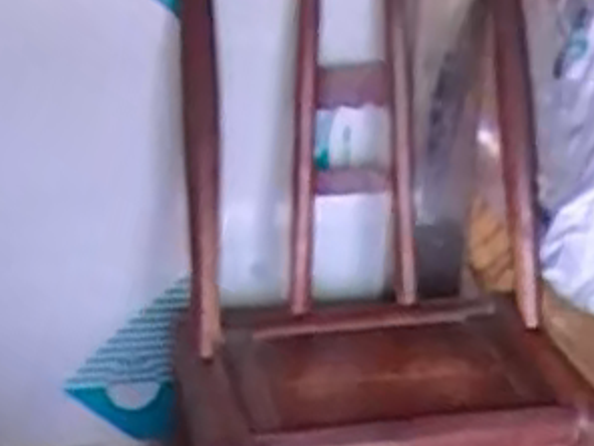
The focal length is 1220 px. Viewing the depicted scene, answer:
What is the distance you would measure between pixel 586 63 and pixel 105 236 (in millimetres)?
808

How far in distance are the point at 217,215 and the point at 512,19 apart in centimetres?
34.0

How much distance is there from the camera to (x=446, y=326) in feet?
3.753

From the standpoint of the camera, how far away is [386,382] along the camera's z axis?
107.9 centimetres

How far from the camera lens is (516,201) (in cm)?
117.5

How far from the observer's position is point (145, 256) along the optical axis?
4.007 feet

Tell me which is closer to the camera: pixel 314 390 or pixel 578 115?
pixel 314 390

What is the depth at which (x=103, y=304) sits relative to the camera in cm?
125.3

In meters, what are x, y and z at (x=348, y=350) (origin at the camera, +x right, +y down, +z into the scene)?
(0.048, 0.119, 1.135)

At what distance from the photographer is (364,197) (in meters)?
1.163

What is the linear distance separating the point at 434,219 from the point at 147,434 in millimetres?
391

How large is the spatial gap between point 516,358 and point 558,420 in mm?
72

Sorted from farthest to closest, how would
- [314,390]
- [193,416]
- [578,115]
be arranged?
[578,115]
[314,390]
[193,416]

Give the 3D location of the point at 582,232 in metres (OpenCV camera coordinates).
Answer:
(0.393, 0.012, 1.655)

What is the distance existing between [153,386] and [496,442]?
1.251ft

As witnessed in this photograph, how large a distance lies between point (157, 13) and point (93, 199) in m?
0.215

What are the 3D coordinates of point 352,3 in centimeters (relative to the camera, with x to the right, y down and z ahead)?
(5.2, -20.3, 113.8)

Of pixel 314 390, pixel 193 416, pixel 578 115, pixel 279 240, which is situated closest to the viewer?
pixel 193 416

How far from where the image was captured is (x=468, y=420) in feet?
3.315

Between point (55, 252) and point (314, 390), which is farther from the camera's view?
point (55, 252)

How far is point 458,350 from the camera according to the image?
3.637 feet

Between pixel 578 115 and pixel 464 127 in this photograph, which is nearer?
pixel 464 127

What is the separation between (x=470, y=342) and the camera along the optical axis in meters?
1.110
